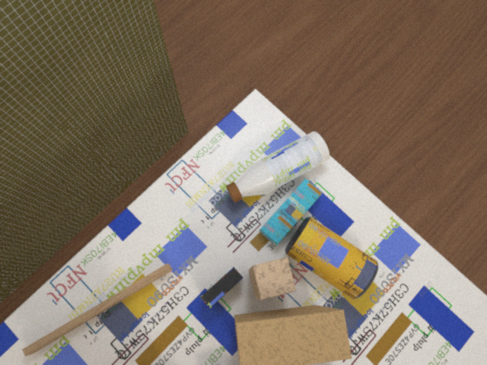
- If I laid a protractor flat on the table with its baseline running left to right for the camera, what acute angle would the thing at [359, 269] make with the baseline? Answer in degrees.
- 34°
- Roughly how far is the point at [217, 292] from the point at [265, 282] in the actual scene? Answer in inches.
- 4.0 inches
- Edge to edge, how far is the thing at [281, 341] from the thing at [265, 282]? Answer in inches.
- 0.8 inches
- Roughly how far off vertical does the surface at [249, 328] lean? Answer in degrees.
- 90°
